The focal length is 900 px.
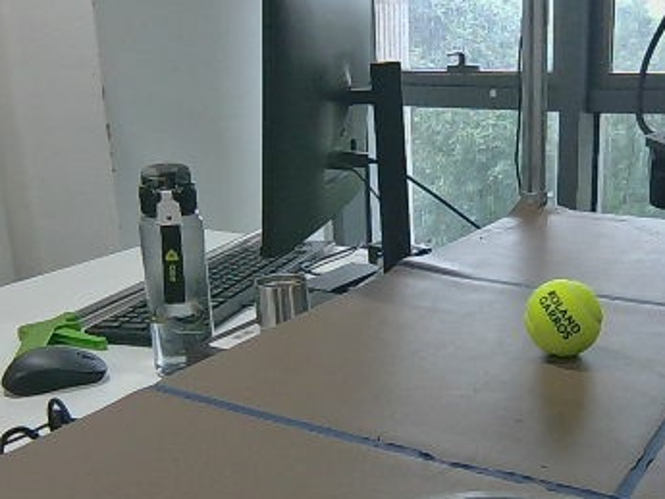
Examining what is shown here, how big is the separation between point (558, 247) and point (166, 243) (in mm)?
490

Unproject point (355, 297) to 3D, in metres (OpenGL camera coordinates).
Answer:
(0.025, -0.052, -0.977)

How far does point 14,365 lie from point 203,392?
1.218 feet

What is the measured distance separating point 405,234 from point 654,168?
2.285 ft

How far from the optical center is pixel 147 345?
1.138 m

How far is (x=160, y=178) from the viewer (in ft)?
3.237

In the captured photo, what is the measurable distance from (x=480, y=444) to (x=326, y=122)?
62.7 cm

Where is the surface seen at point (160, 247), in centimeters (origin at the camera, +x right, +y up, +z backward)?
(-18.2, 0.1, -99.3)

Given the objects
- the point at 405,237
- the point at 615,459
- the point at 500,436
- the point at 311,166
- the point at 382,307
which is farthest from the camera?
the point at 405,237

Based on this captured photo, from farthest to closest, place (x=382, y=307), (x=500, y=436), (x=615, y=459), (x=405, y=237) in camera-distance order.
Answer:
(x=405, y=237) > (x=382, y=307) > (x=500, y=436) > (x=615, y=459)

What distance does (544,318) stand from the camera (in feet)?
2.456

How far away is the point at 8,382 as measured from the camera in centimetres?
100.9

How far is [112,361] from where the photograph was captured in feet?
3.597

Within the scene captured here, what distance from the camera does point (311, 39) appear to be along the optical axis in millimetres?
1075

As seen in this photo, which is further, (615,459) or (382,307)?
(382,307)

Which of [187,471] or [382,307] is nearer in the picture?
[187,471]

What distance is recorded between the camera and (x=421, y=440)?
0.628m

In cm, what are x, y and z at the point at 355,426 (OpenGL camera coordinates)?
(1.7, -13.0, -65.7)

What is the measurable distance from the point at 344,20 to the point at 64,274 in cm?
62.9

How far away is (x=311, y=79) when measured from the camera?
108.7cm

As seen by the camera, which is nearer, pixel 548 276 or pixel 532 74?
pixel 548 276

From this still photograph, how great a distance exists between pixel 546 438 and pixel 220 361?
31.6cm

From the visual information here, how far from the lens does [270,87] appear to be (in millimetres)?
966
